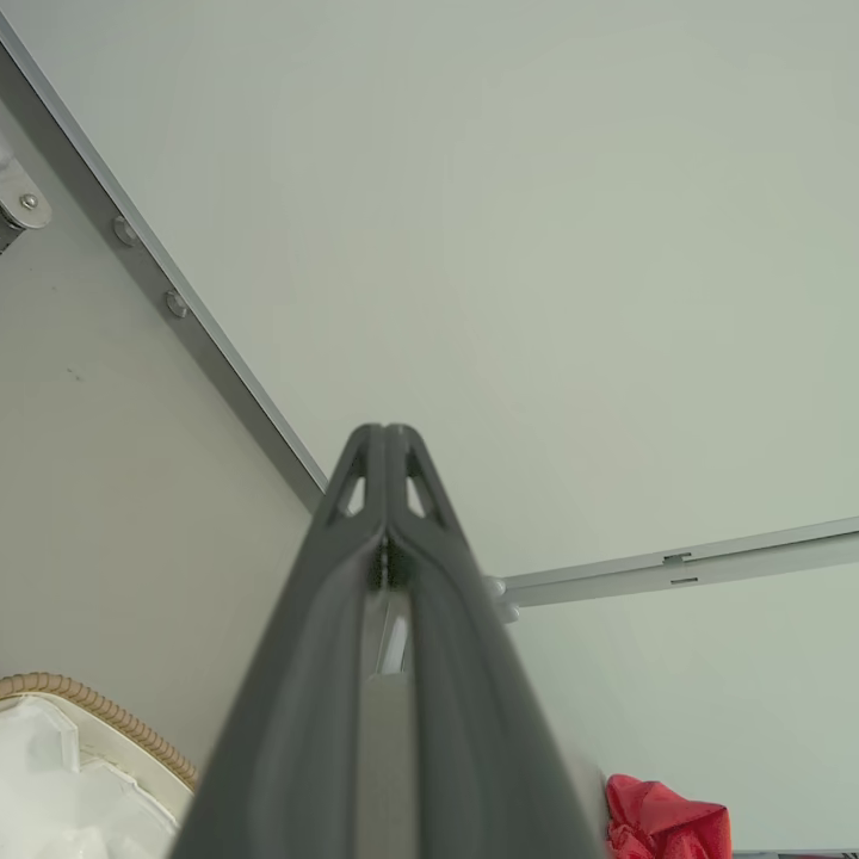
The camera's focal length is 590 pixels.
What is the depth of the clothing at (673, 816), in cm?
56.0
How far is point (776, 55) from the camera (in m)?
0.439
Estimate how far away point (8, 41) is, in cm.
53.5
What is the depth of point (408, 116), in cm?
52.2
